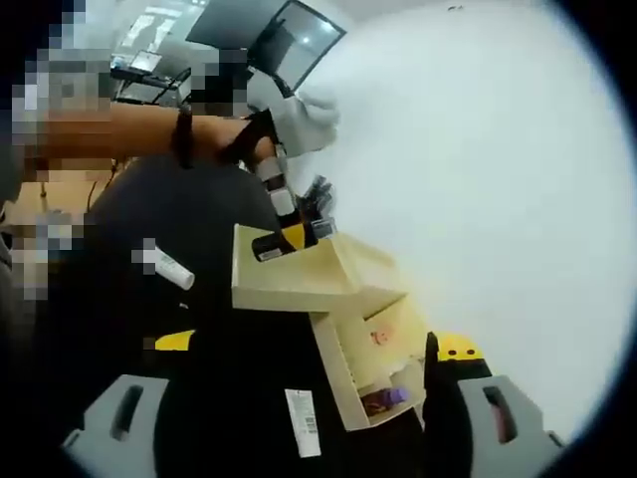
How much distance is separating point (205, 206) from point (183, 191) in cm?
7.2

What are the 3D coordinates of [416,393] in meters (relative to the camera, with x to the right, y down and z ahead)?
(0.175, 0.271, 0.261)

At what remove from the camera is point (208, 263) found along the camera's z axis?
341 mm

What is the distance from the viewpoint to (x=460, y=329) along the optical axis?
0.328 m

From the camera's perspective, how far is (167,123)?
0.152 metres

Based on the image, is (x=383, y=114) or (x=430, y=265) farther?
(x=383, y=114)

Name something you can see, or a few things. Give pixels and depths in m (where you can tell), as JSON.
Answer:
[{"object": "tube", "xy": [167, 267], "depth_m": 0.252}, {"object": "drawer", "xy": [284, 284]}, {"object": "organiser", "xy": [348, 299], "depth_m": 0.336}]

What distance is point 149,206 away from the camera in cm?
32.5

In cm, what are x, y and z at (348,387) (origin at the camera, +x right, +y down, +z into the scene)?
(5.0, 23.0, 26.3)

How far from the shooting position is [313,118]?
6.98 inches

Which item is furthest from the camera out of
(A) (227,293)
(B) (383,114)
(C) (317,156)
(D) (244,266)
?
(C) (317,156)

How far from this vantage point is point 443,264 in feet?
1.341

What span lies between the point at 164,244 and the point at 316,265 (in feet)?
0.974

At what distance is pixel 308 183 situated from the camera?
1041mm

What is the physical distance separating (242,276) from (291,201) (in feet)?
0.424

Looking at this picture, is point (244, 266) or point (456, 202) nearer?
point (244, 266)

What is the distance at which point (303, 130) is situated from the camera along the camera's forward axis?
185 mm

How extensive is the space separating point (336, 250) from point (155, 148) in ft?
1.097
